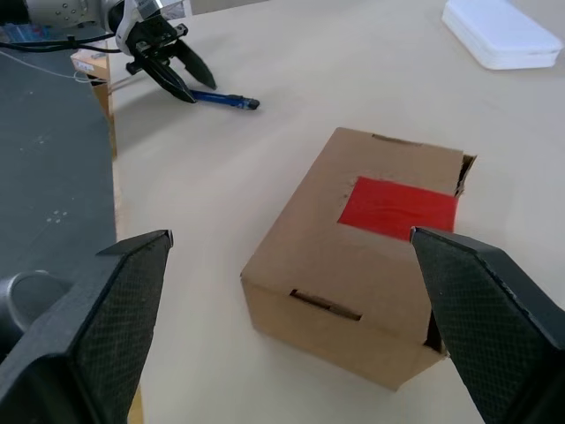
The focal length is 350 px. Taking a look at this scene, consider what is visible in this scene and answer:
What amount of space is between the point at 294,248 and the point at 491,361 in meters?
0.108

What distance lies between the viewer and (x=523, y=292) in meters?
0.063

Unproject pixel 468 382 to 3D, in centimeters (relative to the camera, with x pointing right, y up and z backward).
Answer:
(4.1, -3.7, -7.4)

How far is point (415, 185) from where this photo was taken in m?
0.194

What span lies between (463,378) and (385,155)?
0.160 metres

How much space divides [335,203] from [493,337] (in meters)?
0.127

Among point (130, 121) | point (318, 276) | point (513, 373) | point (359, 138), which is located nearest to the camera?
point (513, 373)

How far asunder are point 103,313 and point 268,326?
0.143m

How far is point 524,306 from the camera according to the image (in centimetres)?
6.0

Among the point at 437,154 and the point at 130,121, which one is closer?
the point at 437,154

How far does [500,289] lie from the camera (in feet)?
0.211

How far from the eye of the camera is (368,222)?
0.582 feet

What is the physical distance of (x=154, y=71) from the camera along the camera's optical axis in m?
0.383

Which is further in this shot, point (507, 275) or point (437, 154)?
point (437, 154)

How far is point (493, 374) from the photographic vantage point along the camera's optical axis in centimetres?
6.5

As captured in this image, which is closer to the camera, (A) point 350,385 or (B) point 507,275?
(B) point 507,275

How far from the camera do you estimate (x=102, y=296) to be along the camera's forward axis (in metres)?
0.062

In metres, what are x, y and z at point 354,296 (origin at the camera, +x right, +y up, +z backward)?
(0.033, -0.036, -0.147)

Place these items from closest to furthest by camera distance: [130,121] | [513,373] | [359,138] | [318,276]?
1. [513,373]
2. [318,276]
3. [359,138]
4. [130,121]

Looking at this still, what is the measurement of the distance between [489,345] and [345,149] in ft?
0.556

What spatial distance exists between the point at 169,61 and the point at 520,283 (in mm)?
419

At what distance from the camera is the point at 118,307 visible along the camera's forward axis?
0.066 meters

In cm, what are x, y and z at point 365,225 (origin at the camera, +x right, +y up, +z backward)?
(4.5, -0.7, -17.6)
